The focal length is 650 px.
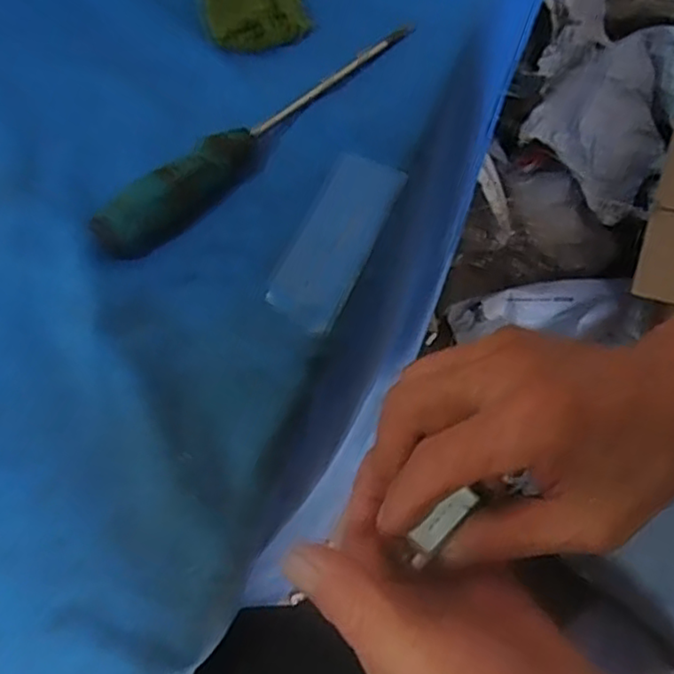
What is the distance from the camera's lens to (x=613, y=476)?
242mm

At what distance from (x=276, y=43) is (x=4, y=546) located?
0.339m

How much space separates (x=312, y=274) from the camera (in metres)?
0.370

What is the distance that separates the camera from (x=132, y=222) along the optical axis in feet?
1.178

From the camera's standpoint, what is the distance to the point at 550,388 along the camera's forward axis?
0.784 feet

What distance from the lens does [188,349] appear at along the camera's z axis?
0.347 m

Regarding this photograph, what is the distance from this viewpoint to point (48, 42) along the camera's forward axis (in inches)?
17.45

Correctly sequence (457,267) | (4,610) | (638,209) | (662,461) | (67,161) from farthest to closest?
(457,267)
(638,209)
(67,161)
(4,610)
(662,461)

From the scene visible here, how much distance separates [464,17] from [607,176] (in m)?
0.562

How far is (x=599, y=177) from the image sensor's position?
0.959 m

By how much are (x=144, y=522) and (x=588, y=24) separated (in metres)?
0.874

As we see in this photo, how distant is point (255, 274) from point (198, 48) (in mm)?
172

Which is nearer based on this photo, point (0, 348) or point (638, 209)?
point (0, 348)

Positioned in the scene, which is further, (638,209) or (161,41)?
(638,209)

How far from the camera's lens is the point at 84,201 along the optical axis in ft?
1.264

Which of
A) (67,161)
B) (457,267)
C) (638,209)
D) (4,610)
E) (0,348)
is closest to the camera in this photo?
(4,610)

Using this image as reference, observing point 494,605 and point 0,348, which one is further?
point 0,348

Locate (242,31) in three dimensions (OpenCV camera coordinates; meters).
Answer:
(-0.062, -0.199, 0.424)

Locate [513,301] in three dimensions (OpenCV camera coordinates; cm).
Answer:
(27.5, -5.6, 101.5)

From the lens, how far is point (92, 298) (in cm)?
35.7

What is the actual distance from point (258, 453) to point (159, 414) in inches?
2.15

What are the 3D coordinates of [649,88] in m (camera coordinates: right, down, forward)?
(0.441, -0.351, 0.918)

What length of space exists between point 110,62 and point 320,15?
0.145m
